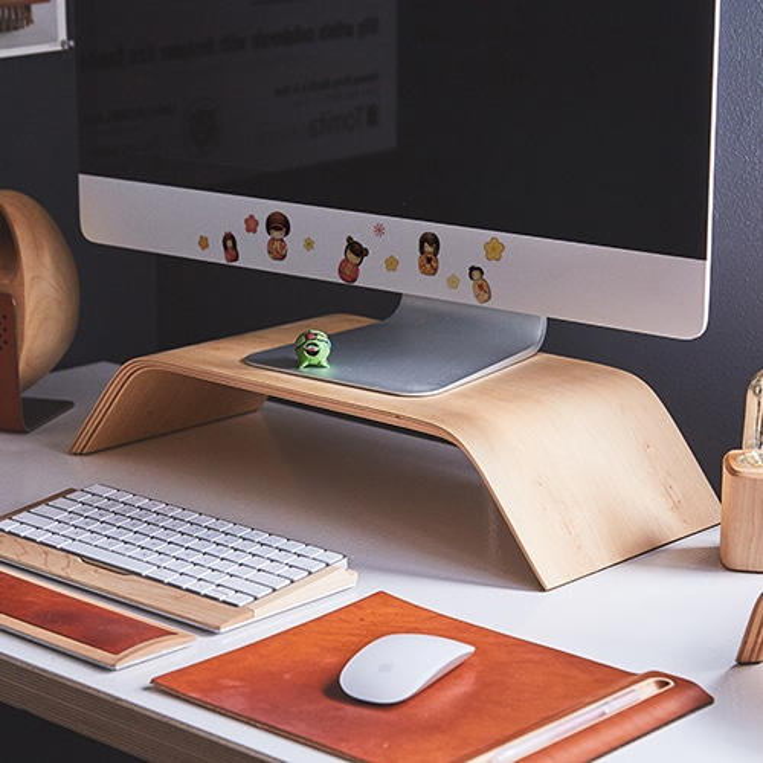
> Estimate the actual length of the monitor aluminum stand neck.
about 0.25 m
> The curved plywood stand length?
about 0.49 m
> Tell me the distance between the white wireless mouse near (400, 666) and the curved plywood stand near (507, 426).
about 0.30 m
